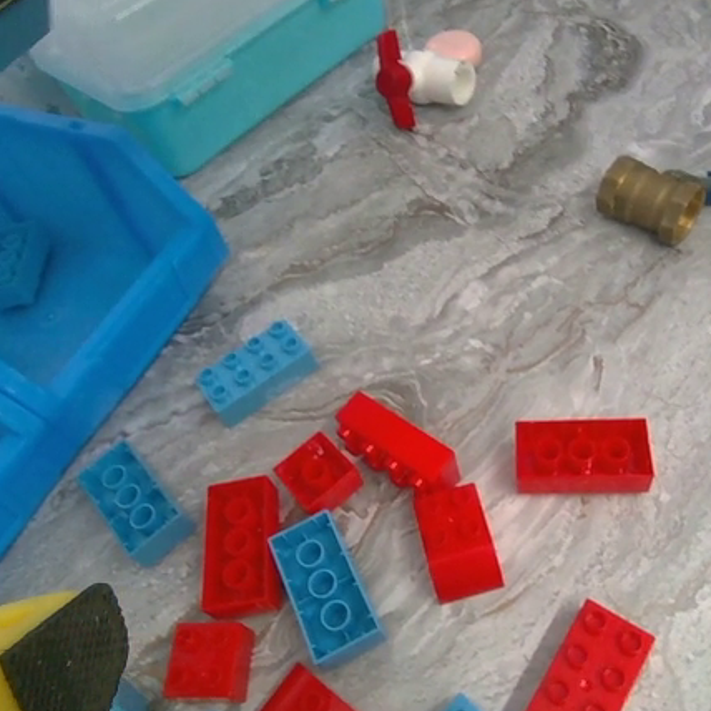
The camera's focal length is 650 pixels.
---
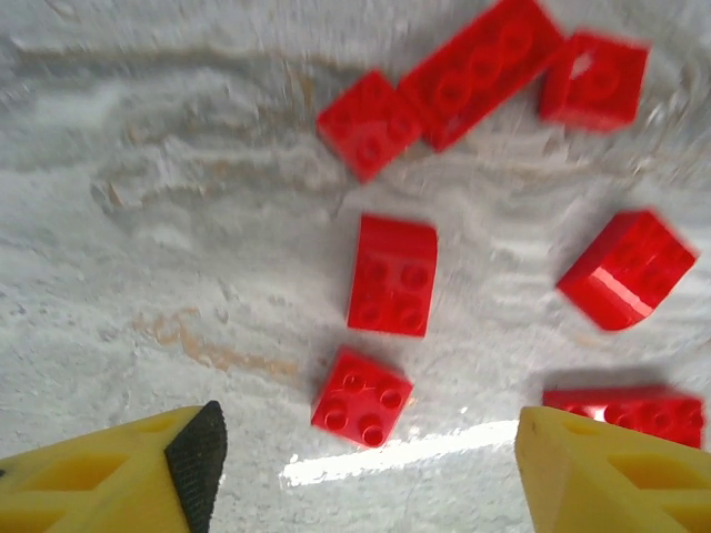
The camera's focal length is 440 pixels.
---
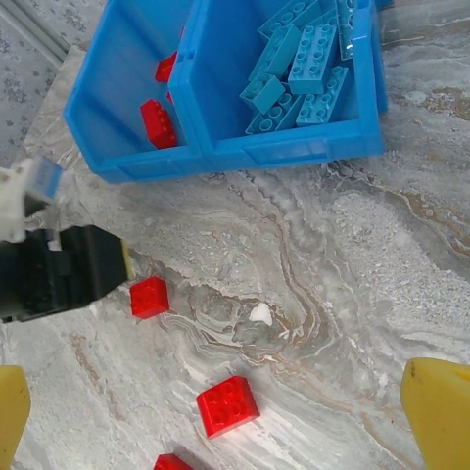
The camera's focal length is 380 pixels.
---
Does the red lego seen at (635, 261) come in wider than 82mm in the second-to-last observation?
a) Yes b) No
b

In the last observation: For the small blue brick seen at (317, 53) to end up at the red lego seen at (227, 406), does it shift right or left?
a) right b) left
b

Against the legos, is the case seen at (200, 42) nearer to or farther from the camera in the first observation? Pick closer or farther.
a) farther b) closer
a

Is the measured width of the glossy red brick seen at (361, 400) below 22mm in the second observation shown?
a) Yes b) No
b

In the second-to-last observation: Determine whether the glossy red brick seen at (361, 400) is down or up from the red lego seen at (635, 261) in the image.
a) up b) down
b

